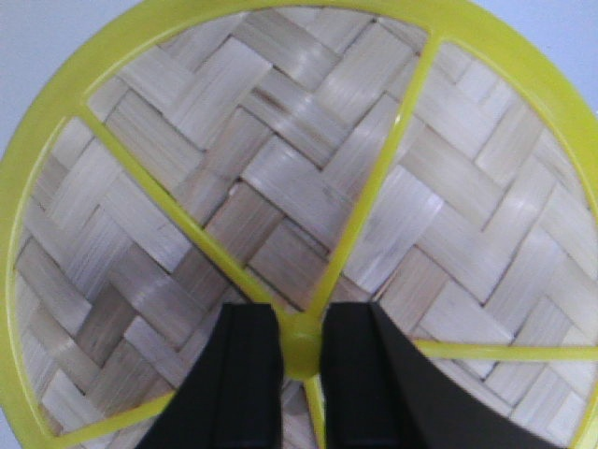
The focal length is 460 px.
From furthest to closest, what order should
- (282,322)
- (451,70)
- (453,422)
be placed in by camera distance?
1. (451,70)
2. (282,322)
3. (453,422)

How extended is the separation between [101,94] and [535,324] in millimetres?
152

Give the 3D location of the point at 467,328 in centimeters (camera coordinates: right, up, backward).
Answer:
(5.0, -3.4, -13.5)

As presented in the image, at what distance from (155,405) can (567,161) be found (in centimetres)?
14.7

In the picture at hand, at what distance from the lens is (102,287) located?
0.454ft

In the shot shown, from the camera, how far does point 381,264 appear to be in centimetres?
13.5

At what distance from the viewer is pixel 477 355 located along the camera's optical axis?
134 mm

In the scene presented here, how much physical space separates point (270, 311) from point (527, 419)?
0.281 feet

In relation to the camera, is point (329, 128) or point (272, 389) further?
point (329, 128)

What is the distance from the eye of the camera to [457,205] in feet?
0.455

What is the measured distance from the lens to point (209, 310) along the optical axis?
133 millimetres

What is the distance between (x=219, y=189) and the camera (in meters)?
0.136

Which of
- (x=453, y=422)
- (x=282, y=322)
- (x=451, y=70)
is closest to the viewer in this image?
(x=453, y=422)

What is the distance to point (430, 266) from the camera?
5.38 inches

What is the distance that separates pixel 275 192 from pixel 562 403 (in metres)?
0.105

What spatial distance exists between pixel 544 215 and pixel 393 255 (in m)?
0.051

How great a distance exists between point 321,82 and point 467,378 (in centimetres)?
9.7

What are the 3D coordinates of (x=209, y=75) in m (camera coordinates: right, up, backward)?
(-0.027, 0.043, -0.145)

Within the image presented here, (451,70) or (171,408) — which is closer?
(171,408)

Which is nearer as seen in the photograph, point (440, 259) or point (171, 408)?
point (171, 408)

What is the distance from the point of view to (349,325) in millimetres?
106

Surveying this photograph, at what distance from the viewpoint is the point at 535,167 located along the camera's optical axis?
147 millimetres

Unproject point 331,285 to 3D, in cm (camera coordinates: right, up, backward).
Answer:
(1.0, -2.1, -13.2)
